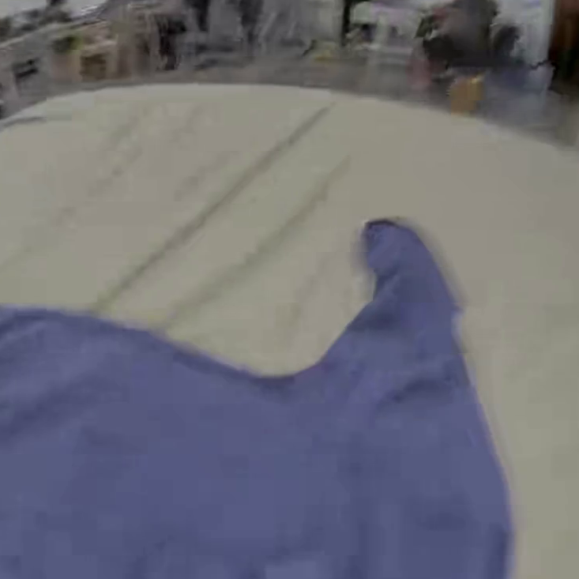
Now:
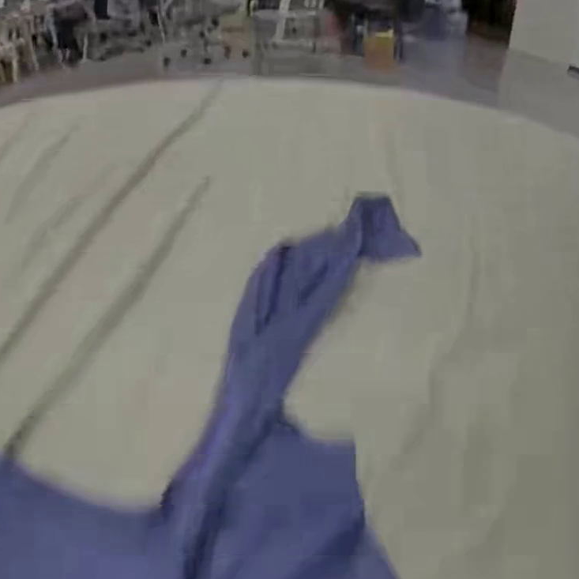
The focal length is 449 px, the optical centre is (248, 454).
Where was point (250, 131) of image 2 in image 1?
[359, 138]
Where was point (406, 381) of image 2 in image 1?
[505, 337]
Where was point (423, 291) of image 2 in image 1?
[515, 279]
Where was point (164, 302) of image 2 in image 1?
[299, 248]
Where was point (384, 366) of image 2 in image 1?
[487, 324]
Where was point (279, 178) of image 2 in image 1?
[390, 177]
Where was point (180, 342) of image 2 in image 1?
[316, 278]
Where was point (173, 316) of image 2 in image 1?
[308, 259]
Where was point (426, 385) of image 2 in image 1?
[521, 343]
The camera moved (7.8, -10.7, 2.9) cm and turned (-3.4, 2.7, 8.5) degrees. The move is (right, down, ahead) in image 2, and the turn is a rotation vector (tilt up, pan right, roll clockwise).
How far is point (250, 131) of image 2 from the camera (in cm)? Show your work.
Match in image 1: (359, 138)
Lens distortion: too large to triangulate
Depth ≈ 61.2 cm
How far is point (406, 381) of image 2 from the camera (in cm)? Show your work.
Match in image 1: (505, 337)
Lens distortion: too large to triangulate
Depth ≈ 34.7 cm
